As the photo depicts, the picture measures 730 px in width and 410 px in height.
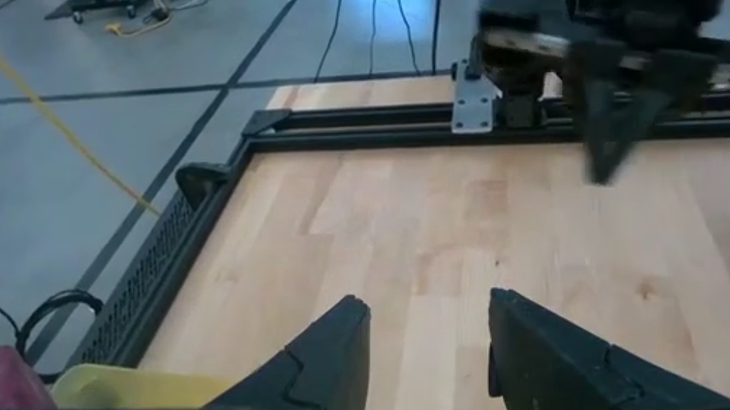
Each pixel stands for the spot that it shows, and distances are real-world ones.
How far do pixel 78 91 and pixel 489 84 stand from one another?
3.294 m

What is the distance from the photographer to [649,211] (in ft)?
1.524

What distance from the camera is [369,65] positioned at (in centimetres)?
271.8

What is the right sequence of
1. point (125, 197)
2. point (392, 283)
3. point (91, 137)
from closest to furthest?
point (392, 283), point (125, 197), point (91, 137)

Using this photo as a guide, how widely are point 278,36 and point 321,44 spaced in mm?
382

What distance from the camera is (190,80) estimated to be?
296.9cm

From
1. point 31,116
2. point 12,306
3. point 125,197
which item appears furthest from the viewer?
point 31,116

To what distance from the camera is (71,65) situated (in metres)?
3.497

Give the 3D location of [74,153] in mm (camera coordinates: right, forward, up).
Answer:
(-1559, 2562, 274)

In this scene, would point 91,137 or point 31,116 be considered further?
point 31,116

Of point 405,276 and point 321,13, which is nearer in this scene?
point 405,276

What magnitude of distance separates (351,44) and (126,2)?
2.347 metres

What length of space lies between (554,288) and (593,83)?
0.231m

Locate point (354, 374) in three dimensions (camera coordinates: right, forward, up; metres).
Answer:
(-0.002, 0.081, -0.030)

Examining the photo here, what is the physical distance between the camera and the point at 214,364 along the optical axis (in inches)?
17.01

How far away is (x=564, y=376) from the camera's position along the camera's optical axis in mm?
68

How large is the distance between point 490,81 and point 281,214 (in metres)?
0.320

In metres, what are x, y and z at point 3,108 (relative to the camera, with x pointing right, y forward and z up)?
(-2.375, 3.156, 0.631)

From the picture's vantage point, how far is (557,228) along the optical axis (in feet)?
1.549

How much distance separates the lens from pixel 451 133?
591 millimetres

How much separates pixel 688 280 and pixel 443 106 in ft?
1.190

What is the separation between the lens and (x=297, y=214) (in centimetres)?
56.3

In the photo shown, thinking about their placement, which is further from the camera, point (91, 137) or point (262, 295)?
point (91, 137)
